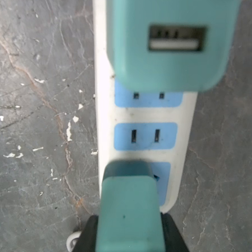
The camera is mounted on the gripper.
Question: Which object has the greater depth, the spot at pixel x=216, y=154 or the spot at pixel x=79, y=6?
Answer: the spot at pixel x=216, y=154

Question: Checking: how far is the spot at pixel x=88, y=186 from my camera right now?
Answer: approx. 6.0 inches

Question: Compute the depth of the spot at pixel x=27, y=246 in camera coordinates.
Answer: approx. 6.9 inches

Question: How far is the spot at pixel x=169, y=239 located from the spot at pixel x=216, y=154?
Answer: approx. 3.7 inches

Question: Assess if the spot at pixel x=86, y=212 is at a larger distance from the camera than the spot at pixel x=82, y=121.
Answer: yes

